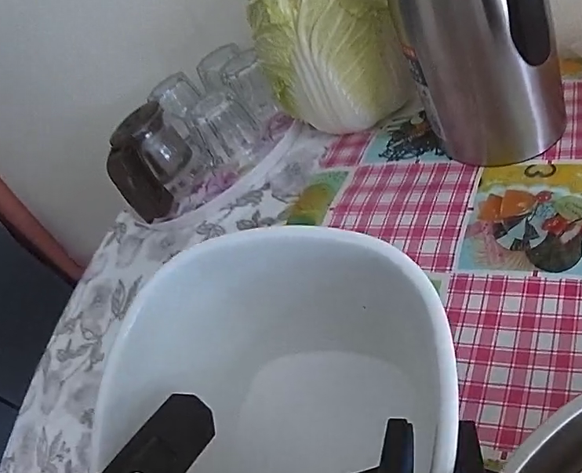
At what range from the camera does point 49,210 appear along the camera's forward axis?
136.6 centimetres

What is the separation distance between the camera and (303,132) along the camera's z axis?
1.864 feet

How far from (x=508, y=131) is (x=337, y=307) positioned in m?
0.285

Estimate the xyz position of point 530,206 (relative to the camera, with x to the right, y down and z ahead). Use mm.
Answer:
(181, -27, 338)

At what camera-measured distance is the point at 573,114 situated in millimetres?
385

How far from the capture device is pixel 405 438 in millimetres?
99

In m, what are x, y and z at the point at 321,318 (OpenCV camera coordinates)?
(0.010, 0.027, 0.160)

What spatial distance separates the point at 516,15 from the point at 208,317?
244 mm

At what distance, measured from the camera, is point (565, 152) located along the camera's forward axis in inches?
14.17

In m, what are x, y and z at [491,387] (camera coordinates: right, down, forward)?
(0.121, 0.092, 0.267)

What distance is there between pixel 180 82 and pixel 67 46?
1.116 feet

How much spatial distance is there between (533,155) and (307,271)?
308 mm

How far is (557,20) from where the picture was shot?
44.3 cm

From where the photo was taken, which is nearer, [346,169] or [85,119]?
[346,169]

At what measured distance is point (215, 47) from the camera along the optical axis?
67.9cm

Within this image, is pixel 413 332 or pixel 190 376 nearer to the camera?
pixel 413 332

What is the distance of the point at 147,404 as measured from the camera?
152 mm

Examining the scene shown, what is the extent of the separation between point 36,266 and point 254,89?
1.107 metres

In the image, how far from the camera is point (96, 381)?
475 mm

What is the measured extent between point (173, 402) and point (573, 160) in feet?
1.177

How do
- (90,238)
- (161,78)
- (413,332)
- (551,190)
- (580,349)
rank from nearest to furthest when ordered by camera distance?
1. (413,332)
2. (580,349)
3. (551,190)
4. (161,78)
5. (90,238)

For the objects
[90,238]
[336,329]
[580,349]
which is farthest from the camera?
[90,238]

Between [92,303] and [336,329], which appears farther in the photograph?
[92,303]
